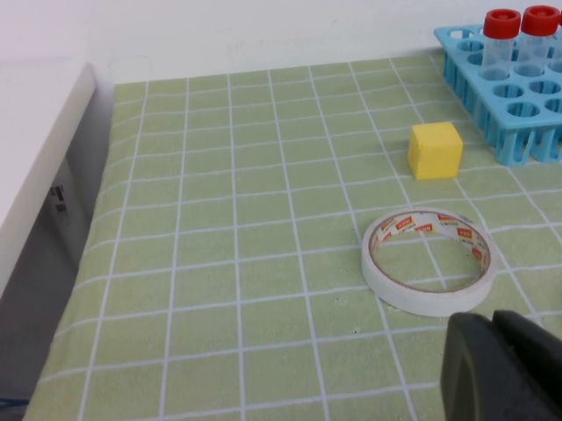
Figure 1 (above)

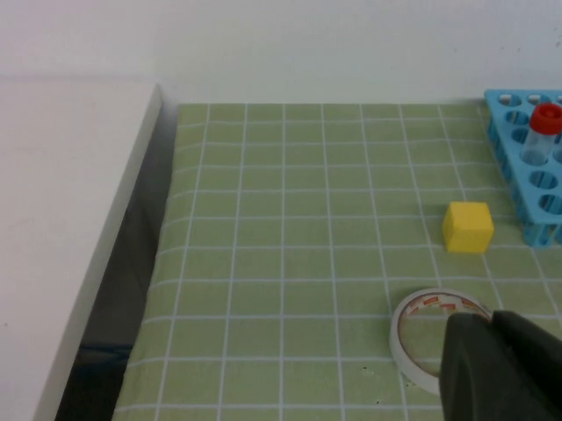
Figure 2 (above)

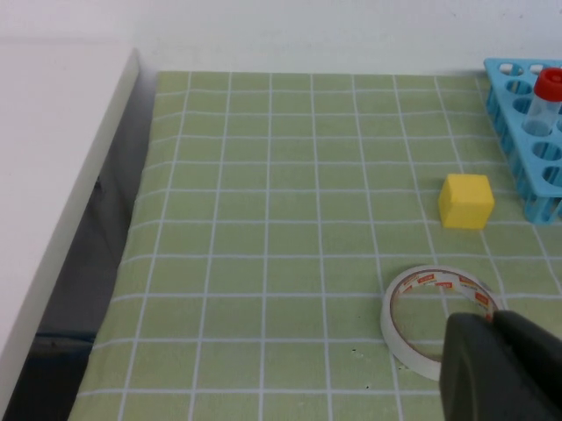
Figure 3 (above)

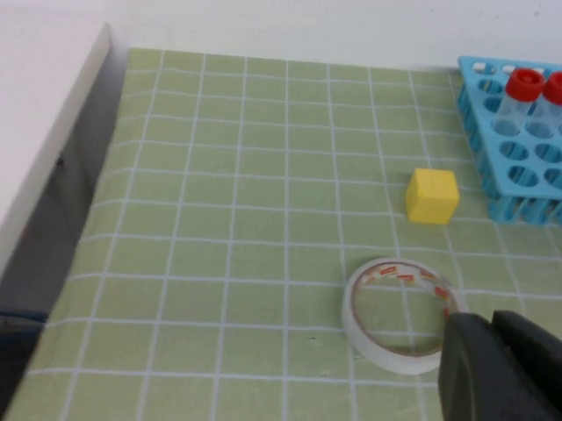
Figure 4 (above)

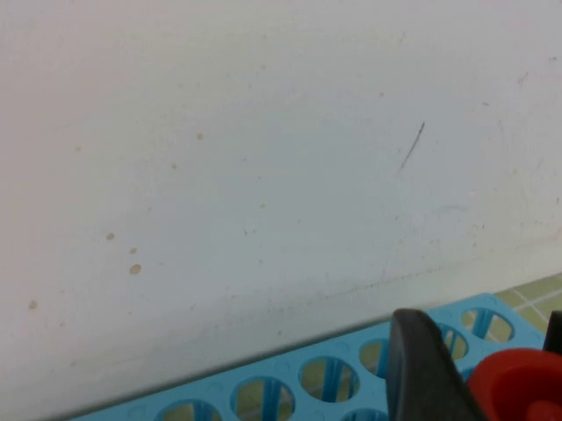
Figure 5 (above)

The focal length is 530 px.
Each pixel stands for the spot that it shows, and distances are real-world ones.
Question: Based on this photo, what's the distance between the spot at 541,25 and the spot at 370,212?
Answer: Approx. 0.130 m.

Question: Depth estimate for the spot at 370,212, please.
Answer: Approx. 0.299 m.

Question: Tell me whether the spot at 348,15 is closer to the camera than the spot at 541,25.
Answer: Yes.

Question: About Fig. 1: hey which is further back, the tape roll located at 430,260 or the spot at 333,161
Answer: The spot at 333,161.

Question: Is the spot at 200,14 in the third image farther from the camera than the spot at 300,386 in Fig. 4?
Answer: Yes.

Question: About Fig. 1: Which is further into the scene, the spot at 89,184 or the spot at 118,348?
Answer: The spot at 89,184.

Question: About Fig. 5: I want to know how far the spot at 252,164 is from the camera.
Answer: Approx. 0.249 m.

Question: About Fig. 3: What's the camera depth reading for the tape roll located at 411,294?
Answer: Approx. 0.463 m.

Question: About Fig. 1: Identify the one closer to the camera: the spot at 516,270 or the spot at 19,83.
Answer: The spot at 516,270.

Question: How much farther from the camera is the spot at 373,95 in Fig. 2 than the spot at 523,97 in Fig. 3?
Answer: 0.162 m.

